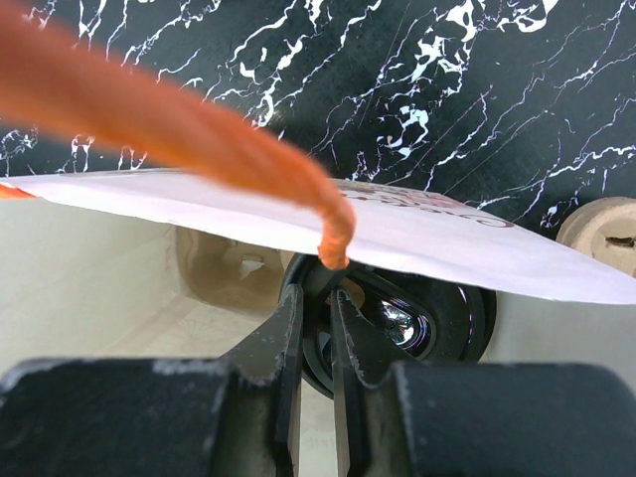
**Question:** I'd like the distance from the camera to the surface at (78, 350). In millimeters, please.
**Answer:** about 213 millimeters

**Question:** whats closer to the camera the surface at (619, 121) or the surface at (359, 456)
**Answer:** the surface at (359, 456)

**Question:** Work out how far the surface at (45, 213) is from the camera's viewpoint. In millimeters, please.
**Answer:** about 177 millimeters

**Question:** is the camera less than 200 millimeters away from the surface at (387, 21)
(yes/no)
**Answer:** no

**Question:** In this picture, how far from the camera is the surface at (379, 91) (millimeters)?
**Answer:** about 324 millimeters

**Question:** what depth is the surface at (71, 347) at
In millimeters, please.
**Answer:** about 207 millimeters

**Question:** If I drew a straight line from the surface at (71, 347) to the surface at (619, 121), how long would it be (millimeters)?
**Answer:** about 410 millimeters

